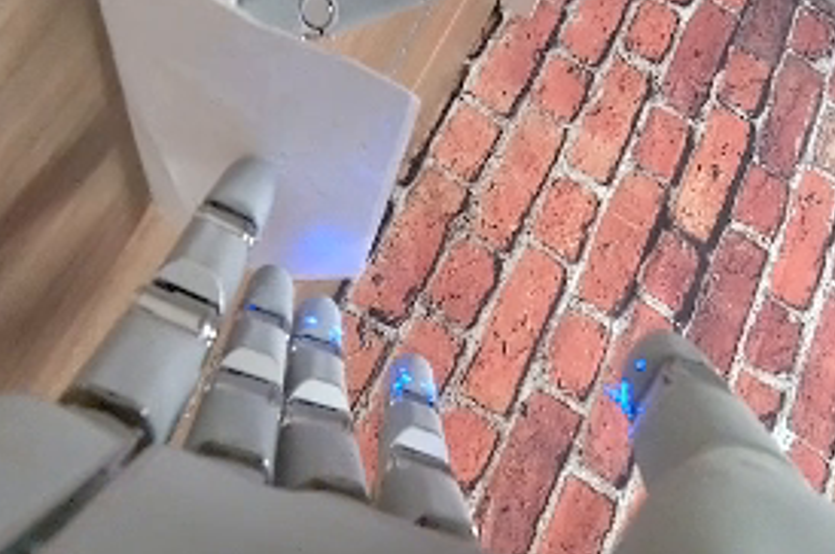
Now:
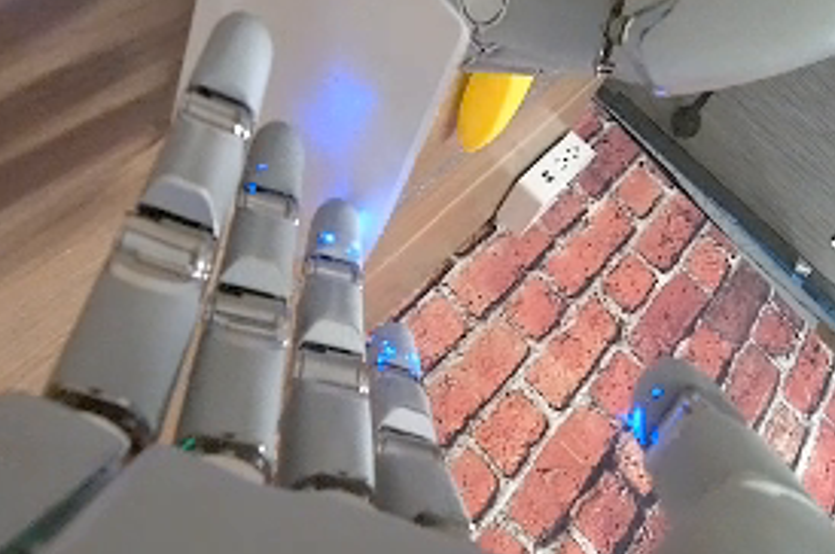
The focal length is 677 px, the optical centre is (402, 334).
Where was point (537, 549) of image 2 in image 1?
[613, 321]
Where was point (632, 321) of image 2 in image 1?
[661, 71]
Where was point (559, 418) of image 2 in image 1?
[608, 192]
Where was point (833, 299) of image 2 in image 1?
out of view
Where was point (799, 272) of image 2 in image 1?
out of view
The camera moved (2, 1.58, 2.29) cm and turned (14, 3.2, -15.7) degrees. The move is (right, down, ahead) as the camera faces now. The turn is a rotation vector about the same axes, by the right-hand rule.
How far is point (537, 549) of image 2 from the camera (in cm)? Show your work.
Match in image 1: (613, 321)
Lens distortion: small, but non-square pixels can throw off triangulation
Estimated depth ≈ 69.7 cm
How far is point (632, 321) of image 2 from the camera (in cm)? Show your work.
Match in image 1: (661, 71)
Lens distortion: small, but non-square pixels can throw off triangulation
Estimated depth ≈ 89.5 cm
